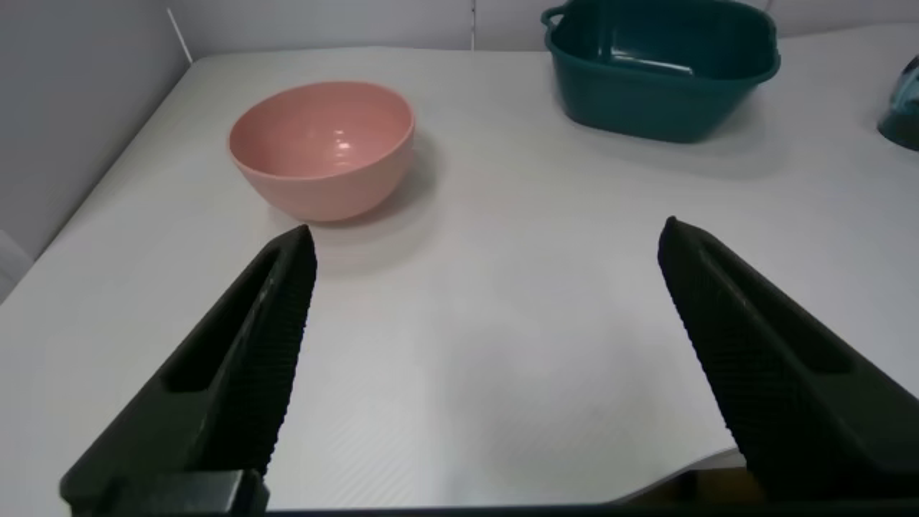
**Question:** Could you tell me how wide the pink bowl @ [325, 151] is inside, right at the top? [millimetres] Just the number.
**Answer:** 144

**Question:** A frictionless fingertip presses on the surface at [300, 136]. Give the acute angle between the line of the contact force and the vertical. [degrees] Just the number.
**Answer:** 63

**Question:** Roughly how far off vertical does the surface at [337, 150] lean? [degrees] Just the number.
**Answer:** 46

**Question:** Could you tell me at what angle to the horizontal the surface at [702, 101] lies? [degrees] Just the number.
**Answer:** 69

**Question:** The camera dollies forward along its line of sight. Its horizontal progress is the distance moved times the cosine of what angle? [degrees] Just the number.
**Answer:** 47

